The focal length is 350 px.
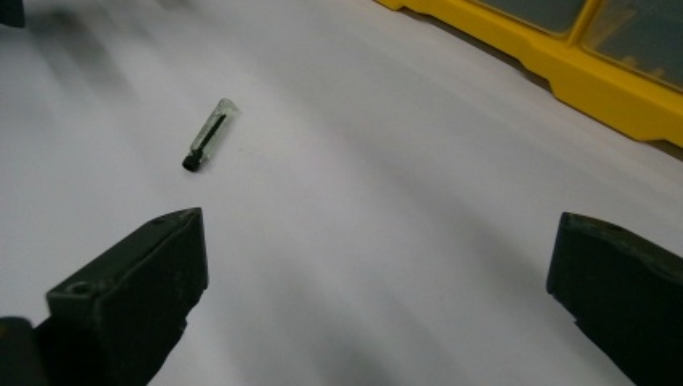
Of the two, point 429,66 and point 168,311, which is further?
point 429,66

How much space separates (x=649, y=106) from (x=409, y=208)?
0.132 metres

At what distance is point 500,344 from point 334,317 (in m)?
0.066

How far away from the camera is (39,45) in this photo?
0.910ft

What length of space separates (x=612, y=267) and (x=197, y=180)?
180 millimetres

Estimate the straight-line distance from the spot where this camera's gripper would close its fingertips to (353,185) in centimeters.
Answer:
7.1

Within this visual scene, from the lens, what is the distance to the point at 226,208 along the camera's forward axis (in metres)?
0.179

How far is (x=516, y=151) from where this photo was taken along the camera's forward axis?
191mm

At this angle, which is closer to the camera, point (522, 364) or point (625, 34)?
point (522, 364)

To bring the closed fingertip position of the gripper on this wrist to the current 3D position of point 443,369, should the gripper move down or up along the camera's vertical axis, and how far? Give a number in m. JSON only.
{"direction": "down", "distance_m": 0.058}

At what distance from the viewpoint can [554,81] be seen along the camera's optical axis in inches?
8.08

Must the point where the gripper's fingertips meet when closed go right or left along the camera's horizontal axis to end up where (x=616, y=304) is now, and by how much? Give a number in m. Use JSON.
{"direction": "right", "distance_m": 0.049}

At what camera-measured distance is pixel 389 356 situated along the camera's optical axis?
13.5 centimetres

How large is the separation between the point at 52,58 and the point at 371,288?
0.300 meters

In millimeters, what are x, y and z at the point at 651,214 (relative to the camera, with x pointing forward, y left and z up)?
(165, -149, -10)

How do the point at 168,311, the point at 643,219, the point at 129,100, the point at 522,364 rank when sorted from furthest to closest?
1. the point at 129,100
2. the point at 643,219
3. the point at 522,364
4. the point at 168,311

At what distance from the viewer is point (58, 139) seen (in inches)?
8.52

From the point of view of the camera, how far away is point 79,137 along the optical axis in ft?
0.709

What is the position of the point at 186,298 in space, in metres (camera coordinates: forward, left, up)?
(0.077, 0.034, -0.023)

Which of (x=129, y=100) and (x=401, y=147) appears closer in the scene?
(x=401, y=147)

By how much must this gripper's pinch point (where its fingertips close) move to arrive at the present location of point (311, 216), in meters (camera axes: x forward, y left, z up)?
(0.060, 0.023, -0.003)

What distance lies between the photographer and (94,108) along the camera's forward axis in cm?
23.1

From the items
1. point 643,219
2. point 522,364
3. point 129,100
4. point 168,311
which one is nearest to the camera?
point 168,311

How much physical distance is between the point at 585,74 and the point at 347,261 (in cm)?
16.6

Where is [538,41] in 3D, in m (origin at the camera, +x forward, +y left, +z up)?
(0.205, -0.118, 0.091)

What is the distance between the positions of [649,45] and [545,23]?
0.173 ft

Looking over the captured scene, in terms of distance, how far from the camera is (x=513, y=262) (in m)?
0.154
